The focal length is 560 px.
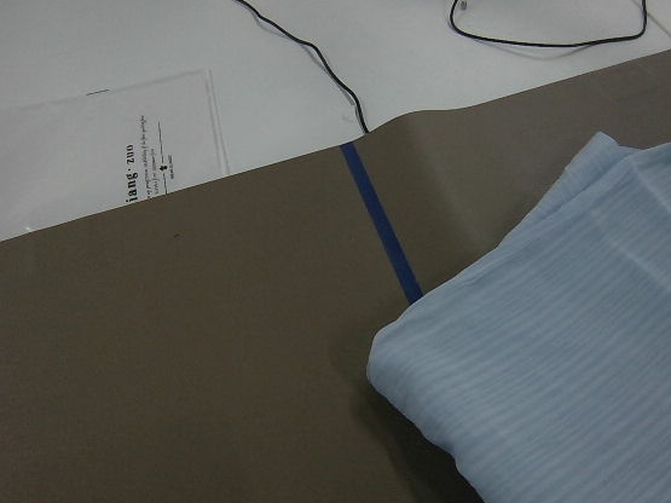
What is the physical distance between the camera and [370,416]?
0.310m

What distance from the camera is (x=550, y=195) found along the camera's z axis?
0.359m

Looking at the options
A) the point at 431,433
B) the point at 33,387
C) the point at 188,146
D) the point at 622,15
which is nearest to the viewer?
the point at 431,433

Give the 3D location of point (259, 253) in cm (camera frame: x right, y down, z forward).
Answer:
(-5.0, 0.1, 37.0)

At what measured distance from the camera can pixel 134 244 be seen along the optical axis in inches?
15.01

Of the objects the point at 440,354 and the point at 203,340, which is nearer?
the point at 440,354

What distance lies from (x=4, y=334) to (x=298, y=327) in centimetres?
18.4

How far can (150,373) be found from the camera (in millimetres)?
330

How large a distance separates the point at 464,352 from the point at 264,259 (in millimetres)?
140

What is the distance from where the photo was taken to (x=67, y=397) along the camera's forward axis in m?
0.326

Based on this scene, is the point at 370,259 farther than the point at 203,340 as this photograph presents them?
Yes

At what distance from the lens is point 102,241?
0.384 meters

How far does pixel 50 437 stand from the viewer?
314 mm

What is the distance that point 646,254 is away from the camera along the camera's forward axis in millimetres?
348

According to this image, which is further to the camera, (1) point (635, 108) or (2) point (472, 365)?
(1) point (635, 108)

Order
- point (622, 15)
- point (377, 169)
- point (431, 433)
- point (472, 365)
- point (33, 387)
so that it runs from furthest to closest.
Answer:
point (622, 15) > point (377, 169) > point (33, 387) > point (472, 365) > point (431, 433)

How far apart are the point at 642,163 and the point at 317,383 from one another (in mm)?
260

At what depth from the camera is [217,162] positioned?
550 mm

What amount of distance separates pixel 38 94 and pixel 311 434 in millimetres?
524

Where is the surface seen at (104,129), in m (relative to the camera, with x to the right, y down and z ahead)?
(-0.240, -0.126, 0.585)

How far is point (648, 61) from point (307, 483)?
403 millimetres

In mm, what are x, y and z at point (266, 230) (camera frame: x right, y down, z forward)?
(-46, -14, 379)

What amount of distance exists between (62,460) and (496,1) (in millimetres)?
637
